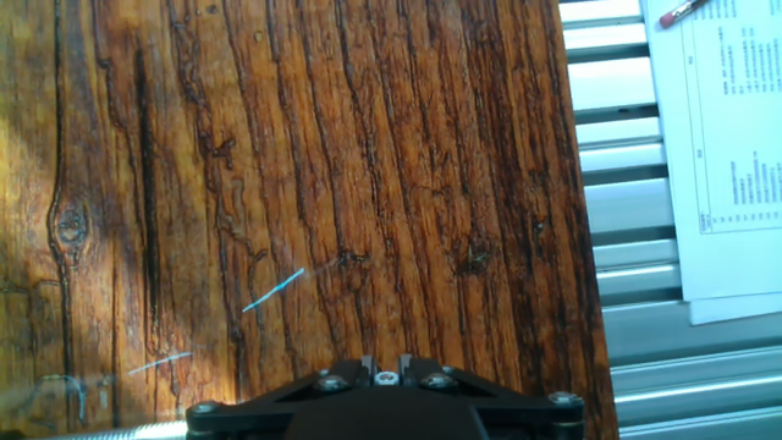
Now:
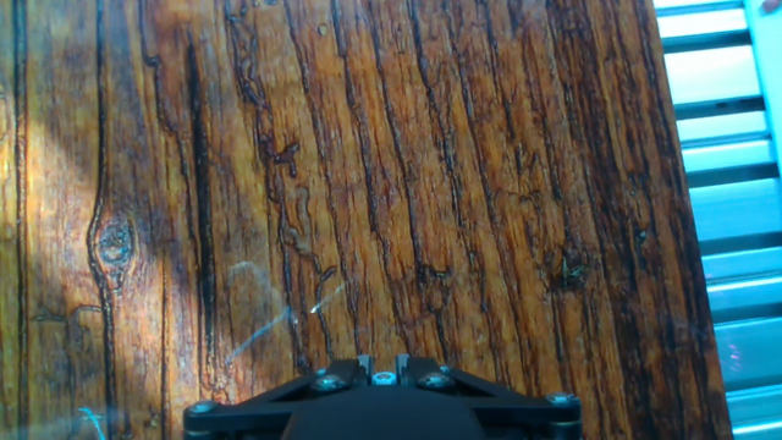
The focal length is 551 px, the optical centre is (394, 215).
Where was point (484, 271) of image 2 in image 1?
[399, 256]
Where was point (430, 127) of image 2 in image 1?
[354, 127]
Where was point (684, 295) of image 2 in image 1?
[576, 280]
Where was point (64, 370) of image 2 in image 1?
[27, 336]
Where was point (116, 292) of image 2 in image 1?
[73, 269]
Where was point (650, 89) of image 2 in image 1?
[553, 97]
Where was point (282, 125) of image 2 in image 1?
[220, 122]
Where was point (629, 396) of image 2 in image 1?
[523, 367]
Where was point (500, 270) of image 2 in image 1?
[413, 255]
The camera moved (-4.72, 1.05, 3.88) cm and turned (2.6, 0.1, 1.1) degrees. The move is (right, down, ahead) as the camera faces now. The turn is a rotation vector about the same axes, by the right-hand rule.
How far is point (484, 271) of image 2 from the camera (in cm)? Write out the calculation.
Same point in image 1: (399, 256)
Lens distortion: small
Corrected for the turn = (399, 256) rotated by (-2.6, -0.1, -1.1) degrees = (399, 281)
Parallax in x = 399 − 484 = -85 px
Pixels from centre = 399 − 394 = 5 px
Depth = (focal length × move right − pixels from centre × move ahead) ÷ parallax = (551 × (-4.72) − 5 × 3.88) ÷ (-85) = (-2600.72 − 19.4) ÷ (-85) = -2620.12 ÷ (-85) = 30.8 cm
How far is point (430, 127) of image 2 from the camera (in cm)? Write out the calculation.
Same point in image 1: (354, 127)
Lens distortion: small
Corrected for the turn = (354, 127) rotated by (-2.6, -0.1, -1.1) degrees = (352, 153)
Parallax in x = 352 − 430 = -78 px
Pixels from centre = 352 − 394 = -42 px
Depth = (focal length × move right − pixels from centre × move ahead) ÷ parallax = (551 × (-4.72) − (-42) × 3.88) ÷ (-78) = (-2600.72 − (-162.96)) ÷ (-78) = -2437.76 ÷ (-78) = 31.3 cm
